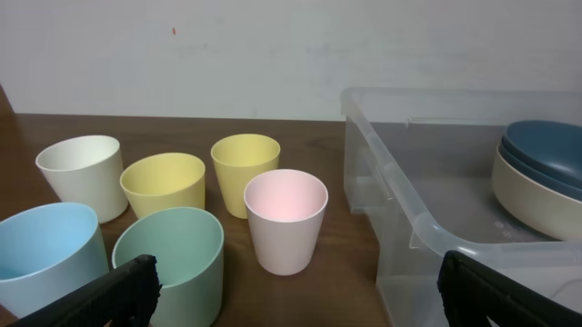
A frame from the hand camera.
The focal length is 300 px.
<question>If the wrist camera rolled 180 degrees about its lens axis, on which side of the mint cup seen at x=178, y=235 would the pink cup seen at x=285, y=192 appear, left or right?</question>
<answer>left</answer>
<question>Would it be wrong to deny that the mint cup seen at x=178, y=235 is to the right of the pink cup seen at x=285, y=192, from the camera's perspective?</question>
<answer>no</answer>
